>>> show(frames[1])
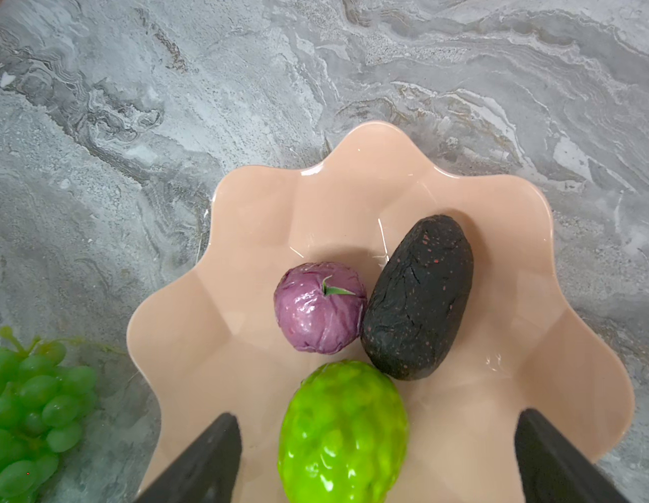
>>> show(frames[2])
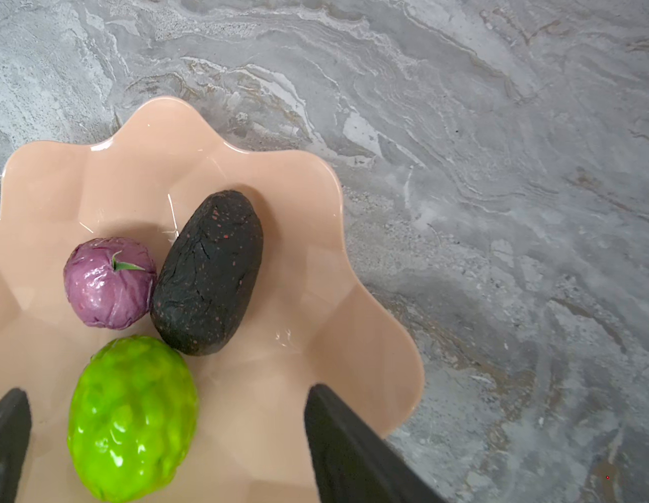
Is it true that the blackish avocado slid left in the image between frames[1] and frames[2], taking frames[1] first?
Yes
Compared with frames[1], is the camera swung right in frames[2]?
Yes
